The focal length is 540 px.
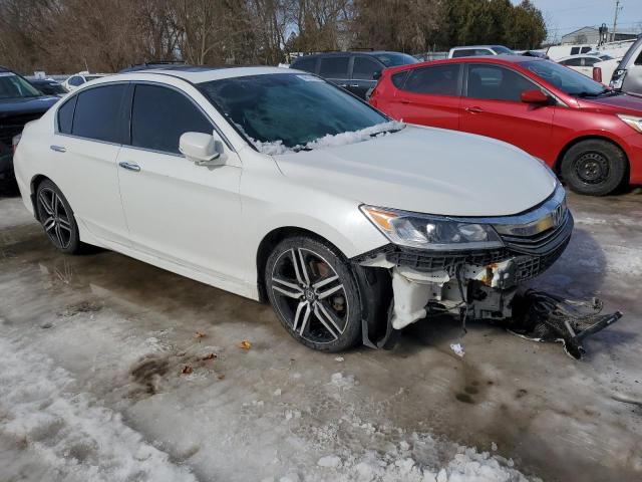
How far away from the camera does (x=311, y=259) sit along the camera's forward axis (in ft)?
10.3

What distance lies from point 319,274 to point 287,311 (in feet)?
1.21

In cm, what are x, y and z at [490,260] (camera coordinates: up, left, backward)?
(-10, -86, -276)

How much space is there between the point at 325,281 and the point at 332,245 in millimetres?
239

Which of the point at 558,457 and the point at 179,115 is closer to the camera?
the point at 558,457

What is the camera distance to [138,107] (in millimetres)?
4023

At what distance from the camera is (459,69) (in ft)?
23.1

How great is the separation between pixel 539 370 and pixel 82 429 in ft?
8.01

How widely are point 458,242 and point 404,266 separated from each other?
29 cm

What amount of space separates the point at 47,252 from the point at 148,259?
1.84 m

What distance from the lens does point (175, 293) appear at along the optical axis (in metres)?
4.27

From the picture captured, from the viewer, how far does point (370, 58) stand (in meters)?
11.0

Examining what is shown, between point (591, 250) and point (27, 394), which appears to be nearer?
point (27, 394)

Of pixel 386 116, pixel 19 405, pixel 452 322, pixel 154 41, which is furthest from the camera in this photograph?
pixel 154 41

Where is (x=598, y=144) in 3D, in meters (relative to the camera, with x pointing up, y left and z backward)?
(1.08, -3.10, -6.08)

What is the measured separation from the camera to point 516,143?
658 cm

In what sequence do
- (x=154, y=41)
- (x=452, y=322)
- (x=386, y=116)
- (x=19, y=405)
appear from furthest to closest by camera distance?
(x=154, y=41), (x=386, y=116), (x=452, y=322), (x=19, y=405)

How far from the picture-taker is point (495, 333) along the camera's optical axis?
344 centimetres

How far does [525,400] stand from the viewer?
2803 mm

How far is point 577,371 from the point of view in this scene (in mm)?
3000

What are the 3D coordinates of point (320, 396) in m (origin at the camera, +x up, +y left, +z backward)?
(-0.83, 0.00, -2.90)

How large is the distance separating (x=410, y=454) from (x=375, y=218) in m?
1.13

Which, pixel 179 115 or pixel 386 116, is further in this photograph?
pixel 386 116
